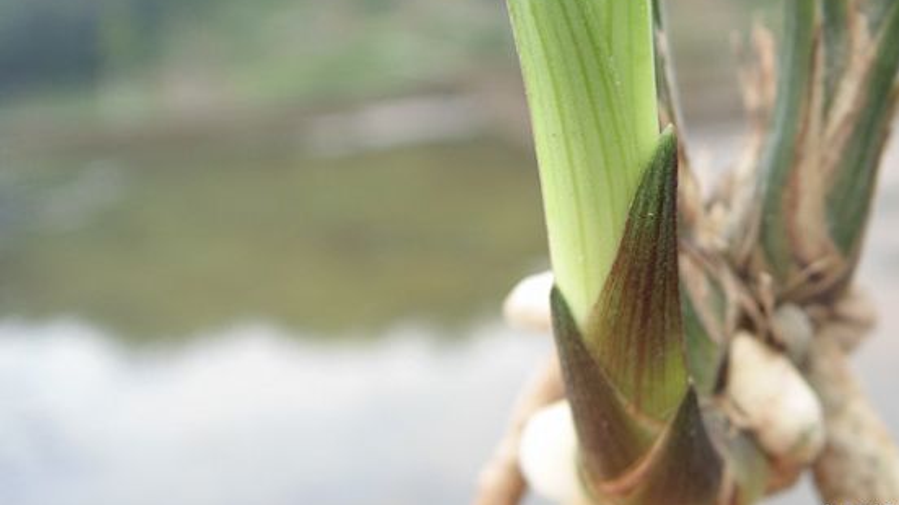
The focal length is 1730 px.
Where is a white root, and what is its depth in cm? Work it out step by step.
Pixel: (774, 401)
Edges: (735, 334), (811, 461)
Span in pixels = √((811 − 735)² + (461 − 334)²) = 148 px
Real span ≈ 1.0 cm
Distance from the camera = focal length × real span ÷ span in pixels = 1730 × 1.0 ÷ 148 = 11.7 cm
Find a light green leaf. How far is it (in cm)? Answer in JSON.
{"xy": [557, 64], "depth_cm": 10.4}
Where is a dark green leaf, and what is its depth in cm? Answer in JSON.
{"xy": [787, 59], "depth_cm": 12.6}
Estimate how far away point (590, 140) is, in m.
0.106
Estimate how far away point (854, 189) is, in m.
0.126
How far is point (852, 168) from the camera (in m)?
0.125
